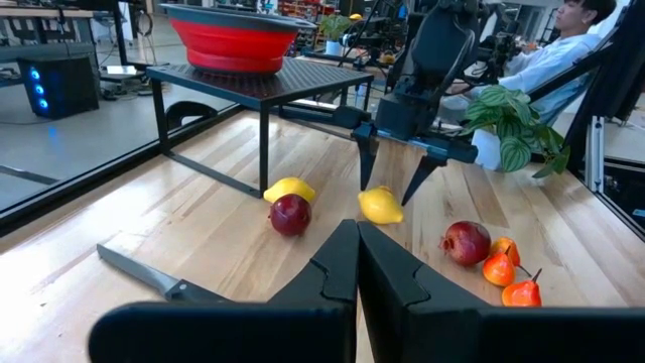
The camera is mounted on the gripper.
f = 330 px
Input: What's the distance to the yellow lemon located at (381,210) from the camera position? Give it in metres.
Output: About 0.412 m.
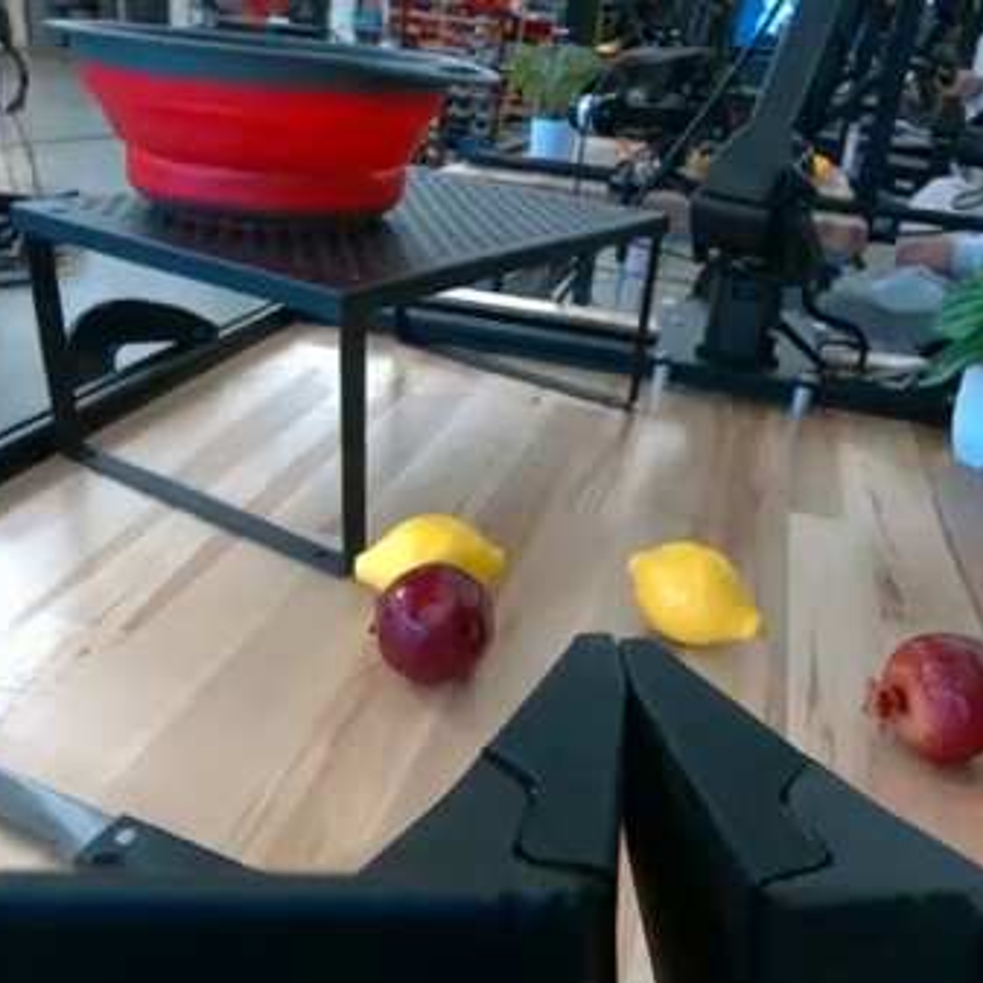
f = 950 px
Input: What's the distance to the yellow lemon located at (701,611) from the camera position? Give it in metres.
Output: About 0.411 m.
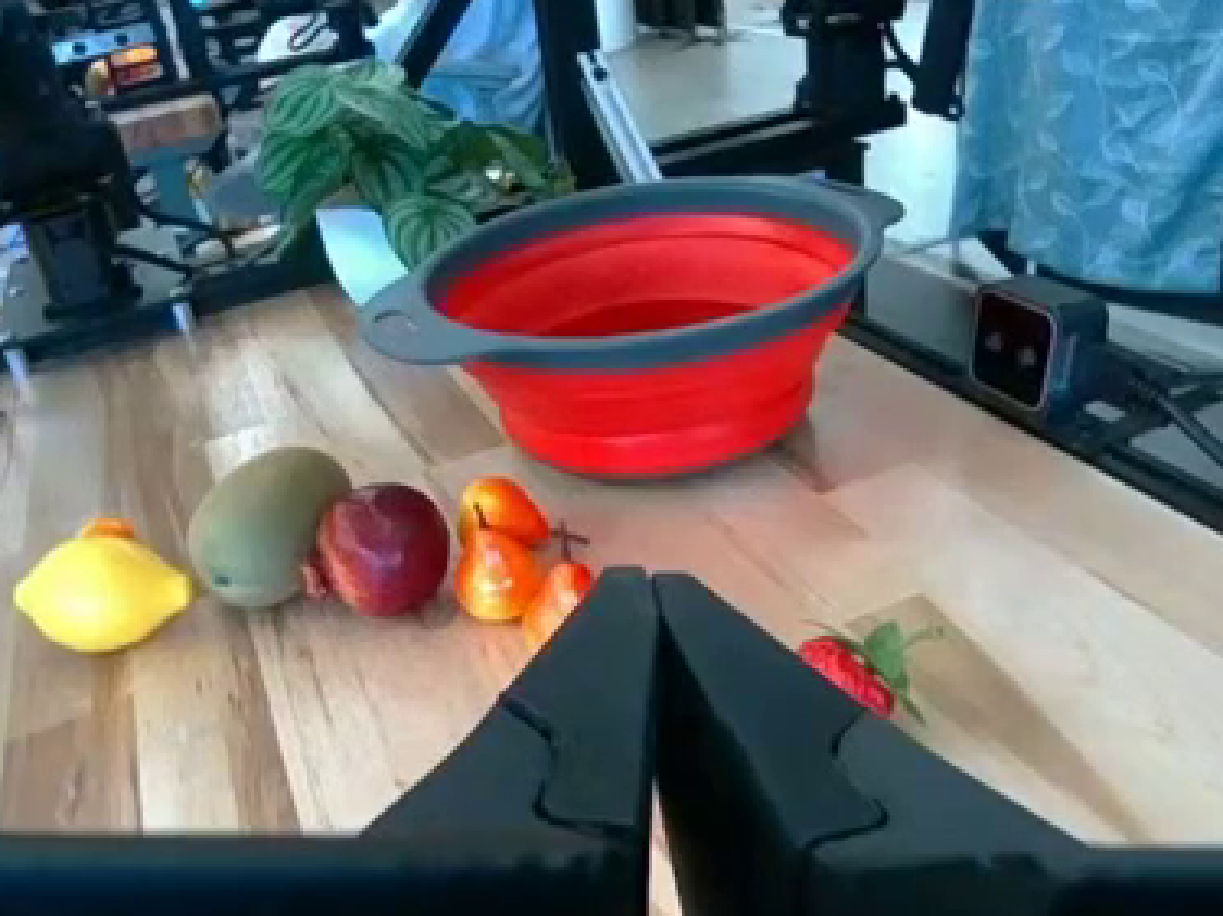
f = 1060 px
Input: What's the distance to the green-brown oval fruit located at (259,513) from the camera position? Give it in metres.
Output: About 0.391 m.
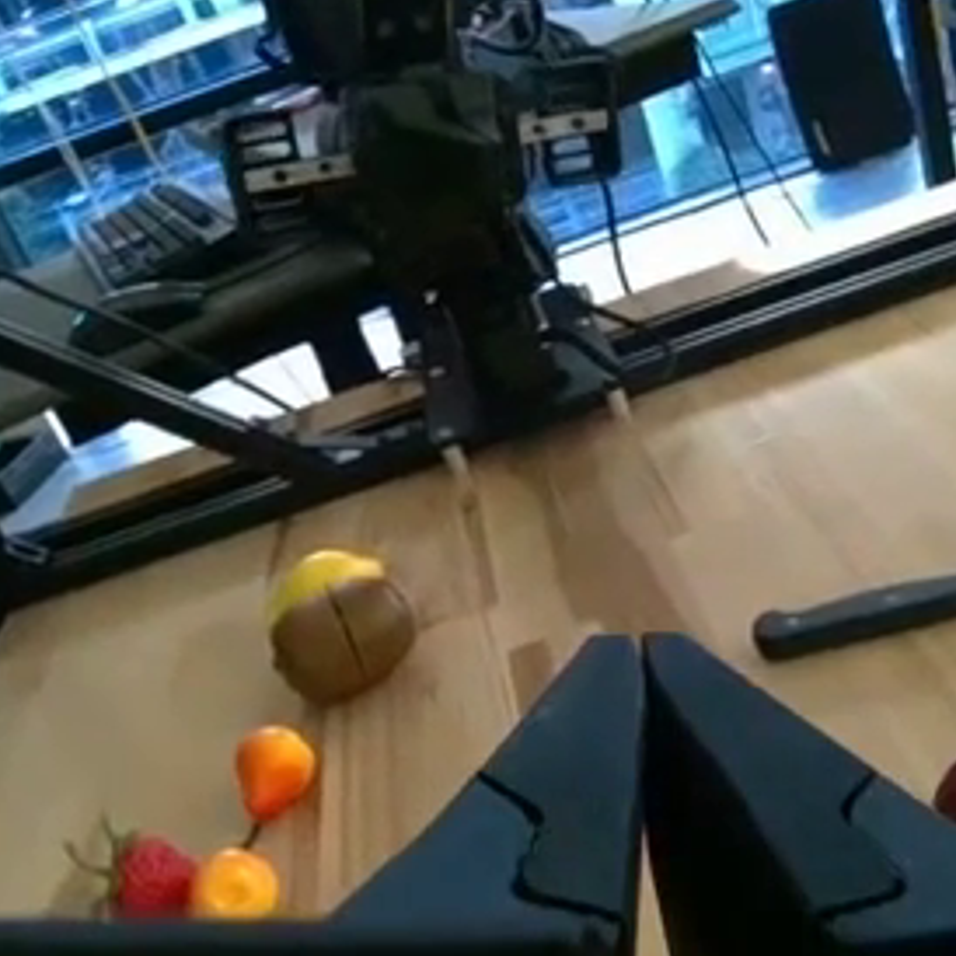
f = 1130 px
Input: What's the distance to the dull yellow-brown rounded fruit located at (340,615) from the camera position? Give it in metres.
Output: About 0.517 m.
